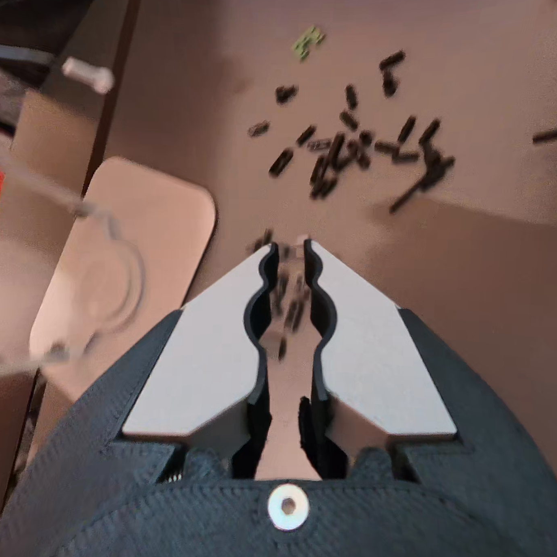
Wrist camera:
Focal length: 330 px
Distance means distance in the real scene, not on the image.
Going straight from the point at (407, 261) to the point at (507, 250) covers 5.5 centimeters.
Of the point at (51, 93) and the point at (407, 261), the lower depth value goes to the point at (407, 261).
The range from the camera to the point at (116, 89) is 35.3 centimeters.
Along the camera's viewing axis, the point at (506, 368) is 17.6 centimeters out.
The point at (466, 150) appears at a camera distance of 19.9 centimeters.
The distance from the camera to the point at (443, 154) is 20.5 centimeters.
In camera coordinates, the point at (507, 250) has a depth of 18.3 centimeters.
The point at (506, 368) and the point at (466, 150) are 13.2 centimeters apart.
